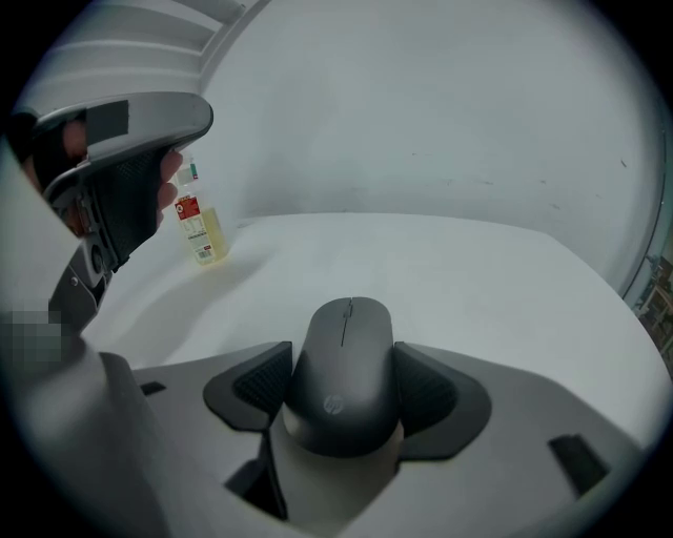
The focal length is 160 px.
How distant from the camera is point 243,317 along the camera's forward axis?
0.555 feet

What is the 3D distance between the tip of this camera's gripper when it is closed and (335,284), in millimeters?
110

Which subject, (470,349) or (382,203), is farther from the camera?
(382,203)

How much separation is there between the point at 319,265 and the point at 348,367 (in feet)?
0.627

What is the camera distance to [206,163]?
2.132 feet

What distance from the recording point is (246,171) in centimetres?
63.5

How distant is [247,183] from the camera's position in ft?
2.186

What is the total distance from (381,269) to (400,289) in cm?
4.8

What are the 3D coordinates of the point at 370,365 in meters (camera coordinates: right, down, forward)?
(0.016, 0.051, 0.073)

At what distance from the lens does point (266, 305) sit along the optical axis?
18.5cm

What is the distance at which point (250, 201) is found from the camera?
28.19 inches

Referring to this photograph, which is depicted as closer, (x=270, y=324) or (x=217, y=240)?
(x=270, y=324)

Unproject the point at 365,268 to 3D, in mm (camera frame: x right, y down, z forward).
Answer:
(41, 4, 241)

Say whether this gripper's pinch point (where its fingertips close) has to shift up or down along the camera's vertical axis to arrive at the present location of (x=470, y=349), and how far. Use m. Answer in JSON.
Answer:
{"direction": "down", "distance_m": 0.031}

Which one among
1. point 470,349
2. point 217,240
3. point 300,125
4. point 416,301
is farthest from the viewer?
point 300,125

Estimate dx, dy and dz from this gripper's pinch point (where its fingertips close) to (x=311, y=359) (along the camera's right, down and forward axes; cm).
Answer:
(-0.8, 0.0, -2.6)

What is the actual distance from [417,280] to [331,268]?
0.421 feet

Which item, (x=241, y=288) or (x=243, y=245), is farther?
(x=243, y=245)

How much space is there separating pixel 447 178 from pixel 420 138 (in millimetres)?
164

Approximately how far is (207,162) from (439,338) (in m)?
1.178

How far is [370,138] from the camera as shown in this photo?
452mm

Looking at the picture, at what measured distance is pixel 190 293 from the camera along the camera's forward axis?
204mm

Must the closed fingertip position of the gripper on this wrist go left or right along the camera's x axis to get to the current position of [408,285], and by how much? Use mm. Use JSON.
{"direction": "right", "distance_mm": 102}

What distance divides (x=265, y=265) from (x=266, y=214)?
58.7cm

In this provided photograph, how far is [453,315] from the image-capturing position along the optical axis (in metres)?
0.157

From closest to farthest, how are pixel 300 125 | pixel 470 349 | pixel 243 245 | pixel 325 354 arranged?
pixel 325 354 → pixel 470 349 → pixel 243 245 → pixel 300 125

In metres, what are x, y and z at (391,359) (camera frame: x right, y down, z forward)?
(0.031, 0.054, 0.082)
